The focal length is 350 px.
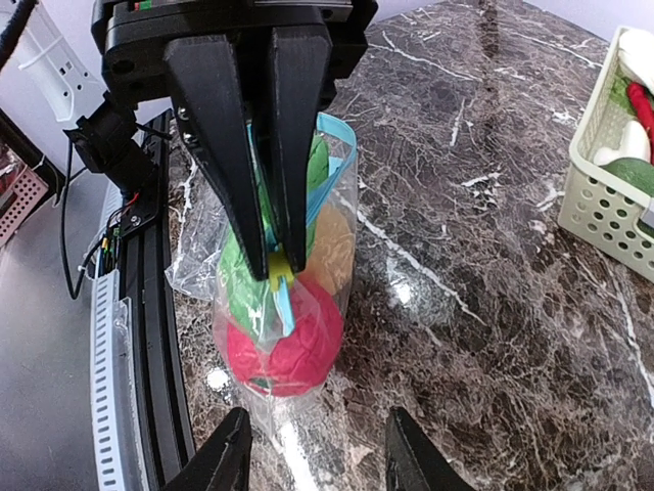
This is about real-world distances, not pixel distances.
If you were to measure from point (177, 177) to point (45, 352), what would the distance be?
1.000ft

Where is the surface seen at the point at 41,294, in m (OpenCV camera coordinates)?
(-0.428, 0.074, 0.424)

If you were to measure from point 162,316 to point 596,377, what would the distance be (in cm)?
37.5

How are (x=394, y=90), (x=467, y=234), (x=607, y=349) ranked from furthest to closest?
1. (x=394, y=90)
2. (x=467, y=234)
3. (x=607, y=349)

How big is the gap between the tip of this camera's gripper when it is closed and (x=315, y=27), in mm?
121

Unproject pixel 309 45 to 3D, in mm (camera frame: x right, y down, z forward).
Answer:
(-3, -62, 96)

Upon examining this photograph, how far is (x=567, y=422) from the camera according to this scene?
168 mm

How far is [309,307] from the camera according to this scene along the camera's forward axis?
0.148 m

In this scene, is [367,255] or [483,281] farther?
[367,255]

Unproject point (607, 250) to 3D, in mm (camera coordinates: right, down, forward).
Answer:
(227, 3, 209)

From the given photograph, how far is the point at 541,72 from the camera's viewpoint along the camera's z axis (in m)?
0.350

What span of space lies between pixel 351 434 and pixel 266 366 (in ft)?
0.372

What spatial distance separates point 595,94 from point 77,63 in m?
0.512

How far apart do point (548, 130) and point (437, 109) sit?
0.127 metres

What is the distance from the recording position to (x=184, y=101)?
0.298 ft

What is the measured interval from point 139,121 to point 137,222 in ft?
1.022

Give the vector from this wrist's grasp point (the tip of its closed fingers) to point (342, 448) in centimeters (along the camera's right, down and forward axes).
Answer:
(1.7, 8.5, 11.7)

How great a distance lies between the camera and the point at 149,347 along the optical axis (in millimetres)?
307

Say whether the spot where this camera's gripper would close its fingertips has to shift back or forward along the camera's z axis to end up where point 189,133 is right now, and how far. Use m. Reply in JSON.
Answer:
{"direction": "forward", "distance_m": 0.039}

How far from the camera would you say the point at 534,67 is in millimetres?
358

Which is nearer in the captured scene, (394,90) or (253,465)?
(253,465)

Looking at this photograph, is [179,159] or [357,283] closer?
[357,283]

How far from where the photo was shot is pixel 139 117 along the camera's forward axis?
595 millimetres

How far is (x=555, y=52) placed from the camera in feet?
1.194

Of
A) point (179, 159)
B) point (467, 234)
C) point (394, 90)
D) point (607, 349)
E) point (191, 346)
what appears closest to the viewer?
point (607, 349)

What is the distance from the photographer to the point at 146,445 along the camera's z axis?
0.812 feet

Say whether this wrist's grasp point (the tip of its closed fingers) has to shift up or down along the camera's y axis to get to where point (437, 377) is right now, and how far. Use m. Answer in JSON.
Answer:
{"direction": "down", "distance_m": 0.038}
